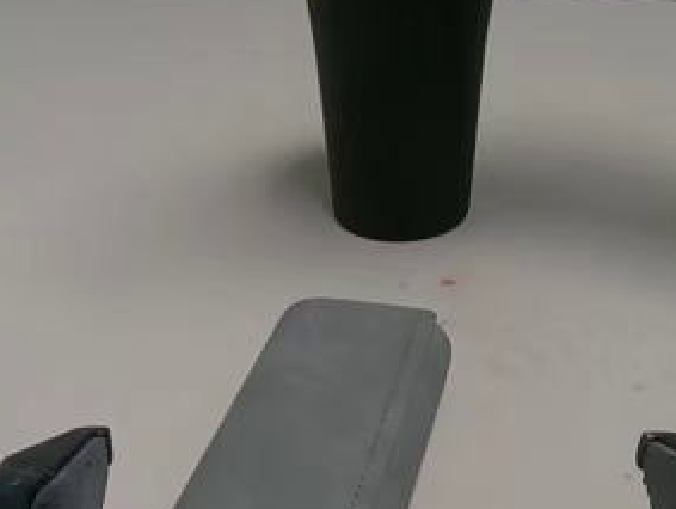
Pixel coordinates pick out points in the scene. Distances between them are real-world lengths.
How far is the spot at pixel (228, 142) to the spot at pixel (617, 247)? I get 21.4cm.
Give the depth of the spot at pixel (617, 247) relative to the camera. 38.2cm or so.
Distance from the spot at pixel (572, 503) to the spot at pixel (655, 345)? I'd say 8.5cm.
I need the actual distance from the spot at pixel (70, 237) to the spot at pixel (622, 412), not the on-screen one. About 24.7cm, straight-line.
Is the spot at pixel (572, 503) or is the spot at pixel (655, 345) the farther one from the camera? Farther: the spot at pixel (655, 345)
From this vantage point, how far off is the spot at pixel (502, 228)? That's 40.0cm.
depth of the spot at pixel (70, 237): Somewhere near 41.5cm.
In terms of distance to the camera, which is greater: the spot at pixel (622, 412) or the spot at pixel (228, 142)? Farther: the spot at pixel (228, 142)
